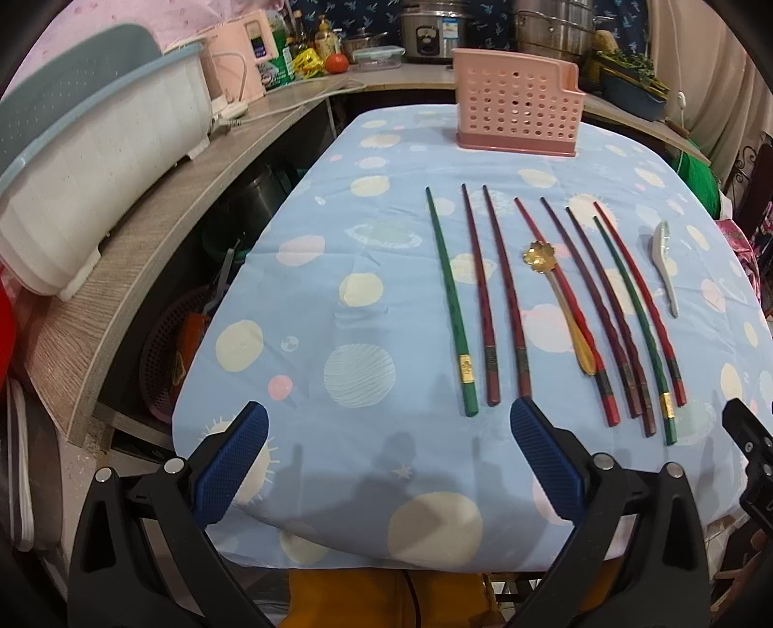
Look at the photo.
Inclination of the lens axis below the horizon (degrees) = 55
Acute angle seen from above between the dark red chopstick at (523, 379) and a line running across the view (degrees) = 85
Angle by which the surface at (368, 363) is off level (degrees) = 0
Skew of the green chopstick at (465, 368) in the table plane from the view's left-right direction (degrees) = 86
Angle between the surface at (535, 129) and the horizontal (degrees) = 88
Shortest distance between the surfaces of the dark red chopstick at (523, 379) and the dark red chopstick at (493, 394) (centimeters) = 1.3
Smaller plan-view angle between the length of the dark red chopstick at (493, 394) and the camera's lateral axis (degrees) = 86
